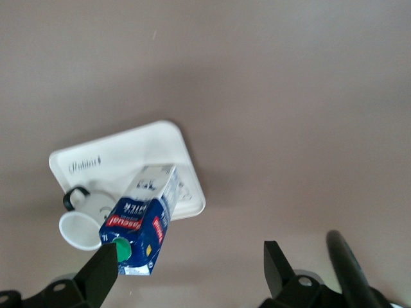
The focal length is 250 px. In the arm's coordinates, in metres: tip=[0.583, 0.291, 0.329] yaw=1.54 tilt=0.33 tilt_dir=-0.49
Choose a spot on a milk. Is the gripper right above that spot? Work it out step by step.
Milk: at (144, 221)
Where the gripper would land: (226, 116)
Offset right in the picture ≈ -0.106 m
Offset up in the picture ≈ -0.119 m
Picture right, in the arm's axes = (cos(yaw), sin(yaw)) = (cos(1.54), sin(1.54)) = (0.031, 1.000)
Picture up, in the arm's axes = (-sin(yaw), cos(yaw)) = (-1.000, 0.031)
Move = offset right * picture right + offset up * picture up = -0.106 * (0.031, 1.000) + (-0.119) * (-1.000, 0.031) = (0.116, -0.110) m
Target = tip + move = (0.583, 0.291) + (0.116, -0.110) = (0.699, 0.181) m
Distance to move = sqrt(0.116^2 + (-0.110)^2) = 0.160 m
Lined up (within 0.02 m)? 0.160 >= 0.02, so no
